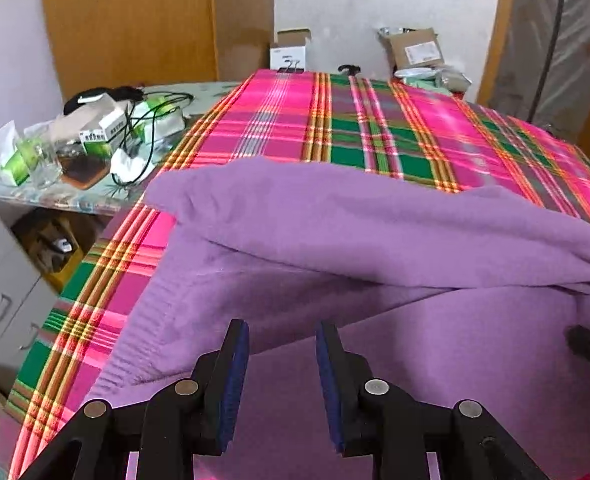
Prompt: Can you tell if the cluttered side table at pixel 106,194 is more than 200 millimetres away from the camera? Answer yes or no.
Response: yes

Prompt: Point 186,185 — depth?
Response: 196 millimetres

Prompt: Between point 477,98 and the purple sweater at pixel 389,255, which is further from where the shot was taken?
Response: point 477,98

